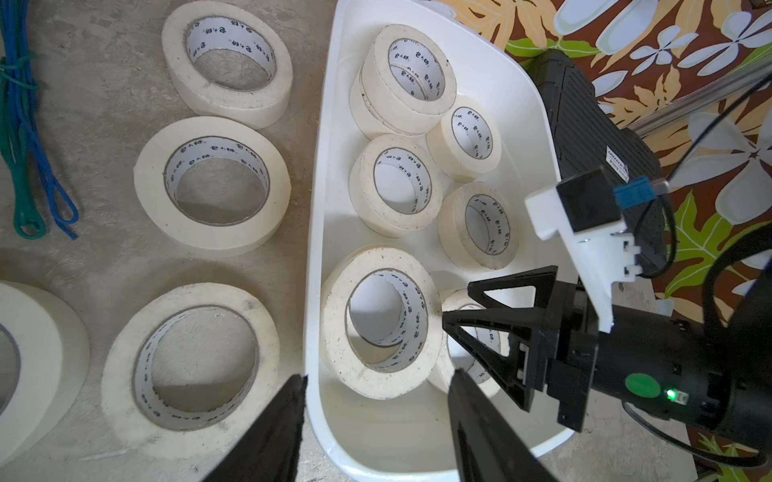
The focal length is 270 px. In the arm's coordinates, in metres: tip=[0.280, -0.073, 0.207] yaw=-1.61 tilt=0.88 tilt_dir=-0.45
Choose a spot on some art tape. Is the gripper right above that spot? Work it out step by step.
Art tape: pixel (382, 380)
Going straight down, the gripper lands at: (316, 361)
Offset right in the image ≈ 0.059 m
Offset up in the image ≈ -0.017 m
Image right, in the arm's axes = (cos(yaw), sin(yaw)) = (cos(-1.61), sin(-1.61)) = (-0.039, -0.999)
Image up, in the arm's axes = (-sin(yaw), cos(yaw)) = (0.999, -0.039)
Move = offset right * image right + offset up * image up = 0.059 * (-0.039, -0.999) + (-0.017) * (0.999, -0.039) = (-0.019, -0.058) m
Goal = tip + move = (0.280, -0.073) + (-0.019, -0.058) = (0.261, -0.131) m
Length of the move = sqrt((-0.019)^2 + (-0.058)^2) = 0.061 m
Lined up (within 0.02 m)? 0.061 >= 0.02, so no
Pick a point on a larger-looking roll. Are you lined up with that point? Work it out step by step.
Larger-looking roll: pixel (157, 429)
Going straight down, the gripper lands at: (316, 361)
Offset right in the image ≈ -0.091 m
Offset up in the image ≈ -0.042 m
Image right, in the arm's axes = (cos(yaw), sin(yaw)) = (cos(-1.61), sin(-1.61)) = (-0.039, -0.999)
Image up, in the arm's axes = (-sin(yaw), cos(yaw)) = (0.999, -0.039)
Move = offset right * image right + offset up * image up = -0.091 * (-0.039, -0.999) + (-0.042) * (0.999, -0.039) = (-0.038, 0.093) m
Goal = tip + move = (0.280, -0.073) + (-0.038, 0.093) = (0.242, 0.020) m
Length of the move = sqrt((-0.038)^2 + 0.093^2) = 0.100 m
Lined up (within 0.02 m)? 0.100 >= 0.02, so no
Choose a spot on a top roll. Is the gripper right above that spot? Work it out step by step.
Top roll: pixel (408, 77)
Going straight down, the gripper lands at: (316, 361)
Offset right in the image ≈ 0.111 m
Offset up in the image ≈ 0.329 m
Image right, in the arm's axes = (cos(yaw), sin(yaw)) = (cos(-1.61), sin(-1.61)) = (-0.039, -0.999)
Image up, in the arm's axes = (-sin(yaw), cos(yaw)) = (0.999, -0.039)
Move = offset right * image right + offset up * image up = 0.111 * (-0.039, -0.999) + 0.329 * (0.999, -0.039) = (0.324, -0.124) m
Goal = tip + move = (0.280, -0.073) + (0.324, -0.124) = (0.604, -0.197) m
Length of the move = sqrt(0.324^2 + (-0.124)^2) = 0.347 m
Lined up (within 0.02 m)? 0.347 >= 0.02, so no
